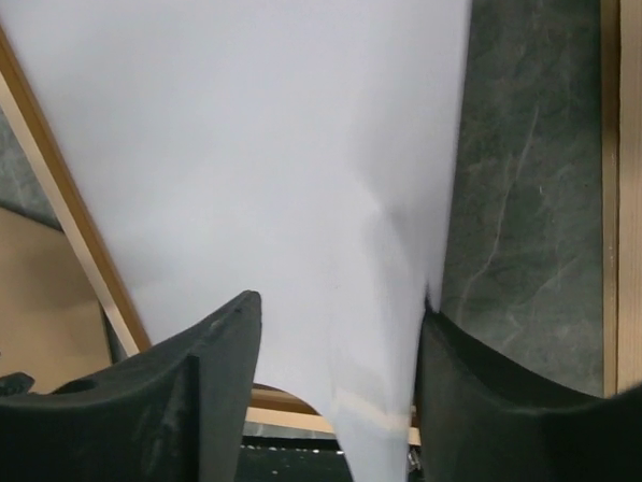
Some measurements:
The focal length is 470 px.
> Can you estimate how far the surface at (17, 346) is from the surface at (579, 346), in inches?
It comes to 19 inches.
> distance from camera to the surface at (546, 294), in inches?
I'd say 9 inches.
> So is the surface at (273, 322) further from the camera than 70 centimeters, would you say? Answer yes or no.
no
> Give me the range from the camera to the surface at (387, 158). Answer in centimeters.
That's 21 centimeters.
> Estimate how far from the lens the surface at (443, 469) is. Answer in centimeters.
It's about 8 centimeters away.
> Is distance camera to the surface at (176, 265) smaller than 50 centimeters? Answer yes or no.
yes
